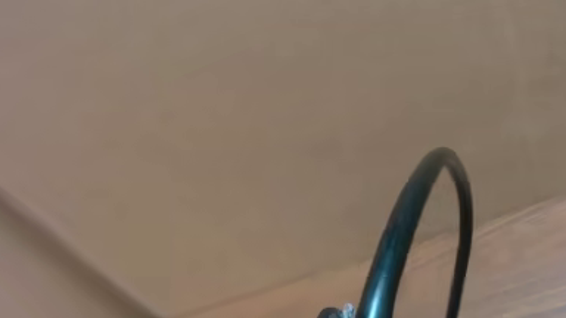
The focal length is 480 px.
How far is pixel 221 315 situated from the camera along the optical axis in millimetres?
818

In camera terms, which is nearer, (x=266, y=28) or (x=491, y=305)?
(x=266, y=28)

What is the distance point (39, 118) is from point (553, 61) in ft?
2.02

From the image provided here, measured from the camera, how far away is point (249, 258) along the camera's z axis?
2.512 ft

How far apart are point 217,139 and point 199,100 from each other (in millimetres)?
57

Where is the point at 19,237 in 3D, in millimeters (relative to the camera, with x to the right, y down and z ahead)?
(-396, 121, 798)

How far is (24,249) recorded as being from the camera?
79.8cm

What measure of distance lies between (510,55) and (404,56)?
11.9 cm

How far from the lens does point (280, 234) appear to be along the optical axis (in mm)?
723

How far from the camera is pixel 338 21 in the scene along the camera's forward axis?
19.78 inches

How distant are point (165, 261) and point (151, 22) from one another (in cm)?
40.1

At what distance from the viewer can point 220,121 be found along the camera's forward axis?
1.983 ft

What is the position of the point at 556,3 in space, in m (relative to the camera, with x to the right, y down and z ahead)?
(0.282, -0.162, 0.459)

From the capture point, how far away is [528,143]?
1.885ft

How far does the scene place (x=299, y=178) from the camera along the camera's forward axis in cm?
64.8

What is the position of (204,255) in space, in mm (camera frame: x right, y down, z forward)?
(-119, 150, 770)

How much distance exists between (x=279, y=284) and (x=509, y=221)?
380 millimetres

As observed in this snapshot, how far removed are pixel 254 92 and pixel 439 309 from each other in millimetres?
368

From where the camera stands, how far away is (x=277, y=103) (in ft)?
1.89

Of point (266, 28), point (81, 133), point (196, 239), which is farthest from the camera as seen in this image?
point (196, 239)

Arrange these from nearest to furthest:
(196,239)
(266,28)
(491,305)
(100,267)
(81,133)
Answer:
1. (266,28)
2. (491,305)
3. (81,133)
4. (196,239)
5. (100,267)

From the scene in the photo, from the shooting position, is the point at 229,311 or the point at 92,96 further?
the point at 229,311

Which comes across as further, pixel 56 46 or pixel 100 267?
pixel 100 267
